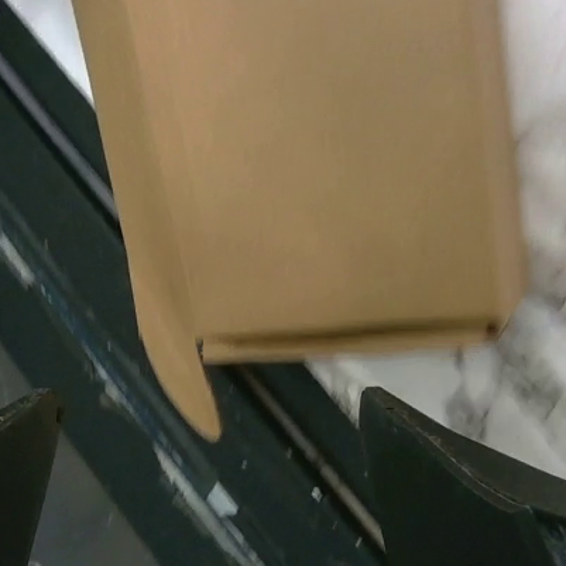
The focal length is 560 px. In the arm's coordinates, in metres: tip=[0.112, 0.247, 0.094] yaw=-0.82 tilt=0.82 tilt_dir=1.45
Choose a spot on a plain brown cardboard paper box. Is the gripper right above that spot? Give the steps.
Plain brown cardboard paper box: at (308, 146)
Where the gripper would land: (260, 369)
Offset right in the image: about 0.015 m
Offset up in the image: about 0.065 m
Image right, in the arm's axes = (cos(yaw), sin(yaw)) = (cos(-0.82), sin(-0.82)) = (0.682, -0.731)
Image up, in the arm's axes = (-sin(yaw), cos(yaw)) = (0.731, 0.682)
Move = offset right * image right + offset up * image up = 0.015 * (0.682, -0.731) + 0.065 * (0.731, 0.682) = (0.058, 0.033) m
Target = tip + move = (0.112, 0.247) + (0.058, 0.033) = (0.170, 0.280) m
Length of the move = sqrt(0.058^2 + 0.033^2) = 0.067 m
Lined up (within 0.02 m)? 0.067 >= 0.02, so no
